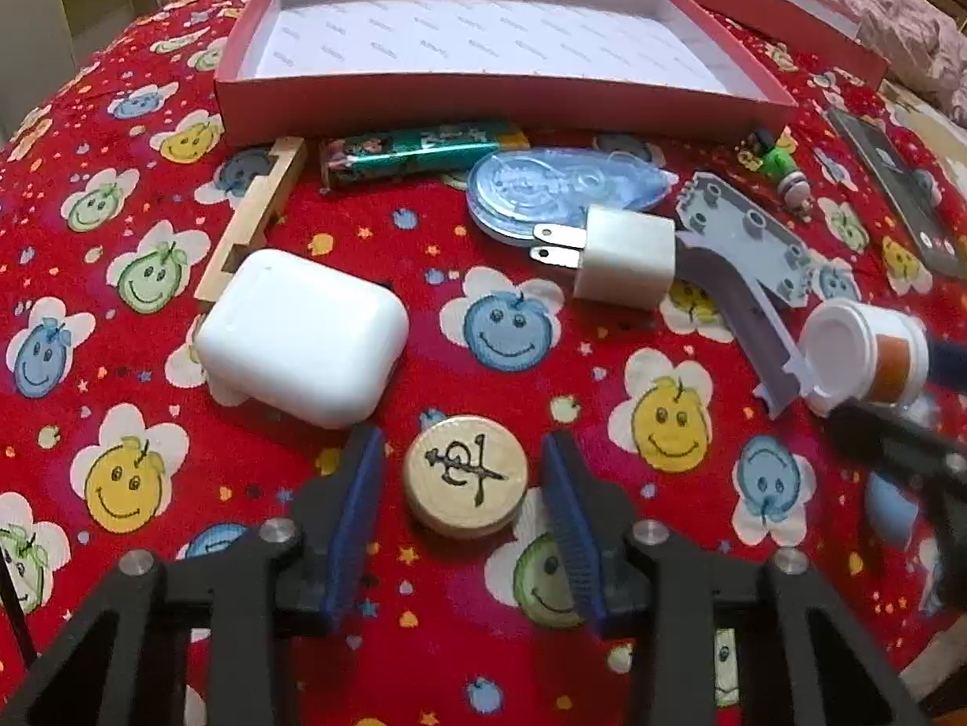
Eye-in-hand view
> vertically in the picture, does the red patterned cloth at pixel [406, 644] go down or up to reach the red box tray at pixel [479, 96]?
Up
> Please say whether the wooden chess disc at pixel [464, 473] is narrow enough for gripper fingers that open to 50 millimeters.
Yes
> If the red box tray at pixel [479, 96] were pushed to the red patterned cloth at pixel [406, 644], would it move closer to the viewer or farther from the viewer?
Closer
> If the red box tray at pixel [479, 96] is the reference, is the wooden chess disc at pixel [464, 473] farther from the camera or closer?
Closer
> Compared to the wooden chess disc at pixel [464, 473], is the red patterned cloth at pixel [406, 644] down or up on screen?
Down
